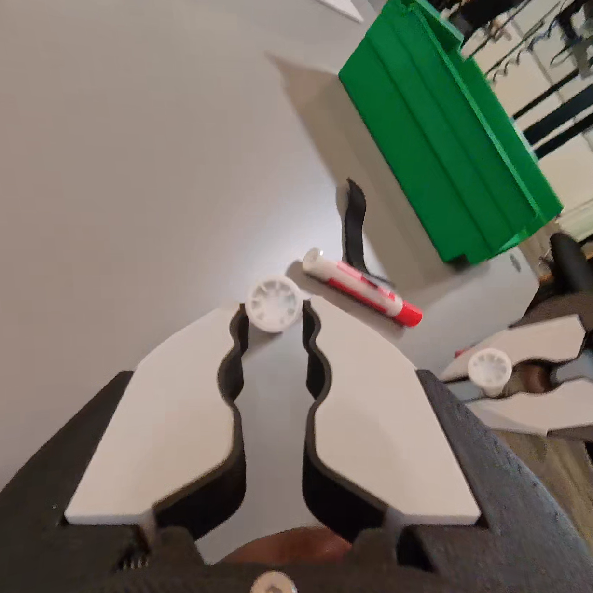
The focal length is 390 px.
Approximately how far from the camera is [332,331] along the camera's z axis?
0.359 ft

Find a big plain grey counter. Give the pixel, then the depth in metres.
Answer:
(17, 120), 0.184 metres

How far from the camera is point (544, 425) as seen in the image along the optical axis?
232 mm

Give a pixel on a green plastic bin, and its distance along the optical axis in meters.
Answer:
(443, 130), 0.429 meters

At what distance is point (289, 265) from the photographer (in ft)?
0.885

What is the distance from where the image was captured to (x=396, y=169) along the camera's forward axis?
0.475m

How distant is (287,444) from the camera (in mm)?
199

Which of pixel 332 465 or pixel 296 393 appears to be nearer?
pixel 332 465

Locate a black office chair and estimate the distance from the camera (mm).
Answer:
[568,265], 2151 mm

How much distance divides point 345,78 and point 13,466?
51.0 centimetres

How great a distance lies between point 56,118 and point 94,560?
214 millimetres

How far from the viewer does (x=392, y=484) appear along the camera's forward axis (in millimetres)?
66

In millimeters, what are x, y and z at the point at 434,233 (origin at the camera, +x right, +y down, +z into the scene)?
(157, -69, 461)

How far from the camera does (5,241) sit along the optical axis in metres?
0.154

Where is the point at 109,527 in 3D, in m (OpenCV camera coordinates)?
(-0.030, 0.037, 0.058)

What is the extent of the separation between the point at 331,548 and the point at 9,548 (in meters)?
0.156

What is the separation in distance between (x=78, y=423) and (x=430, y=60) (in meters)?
0.472

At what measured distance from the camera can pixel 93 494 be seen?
6.2 cm
